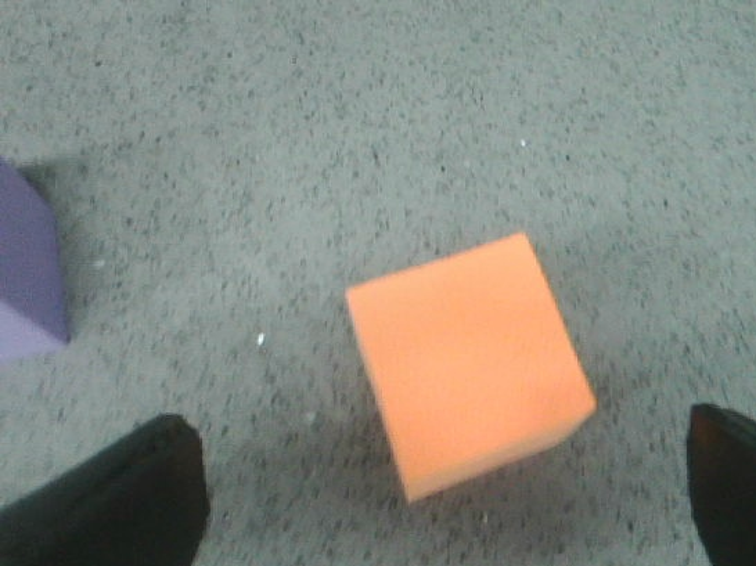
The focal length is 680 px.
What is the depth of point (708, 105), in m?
0.31
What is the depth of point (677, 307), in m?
0.27
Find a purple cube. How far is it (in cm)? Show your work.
Pixel: (32, 298)
Edges: (34, 191), (34, 353)
Span in pixels = 353 - 191 = 162 px
Physical span ≈ 6.0 cm
Distance from the camera = focal length × physical span / span in pixels = 680 × 6.0 / 162 = 25.2 cm
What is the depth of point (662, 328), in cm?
26.9
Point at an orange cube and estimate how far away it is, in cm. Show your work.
Pixel: (475, 372)
Edges: (375, 396), (566, 332)
Span in pixels = √((566 - 375)² + (396 - 332)²) = 201 px
Physical span ≈ 5.9 cm
Distance from the camera = focal length × physical span / span in pixels = 680 × 5.9 / 201 = 20.0 cm
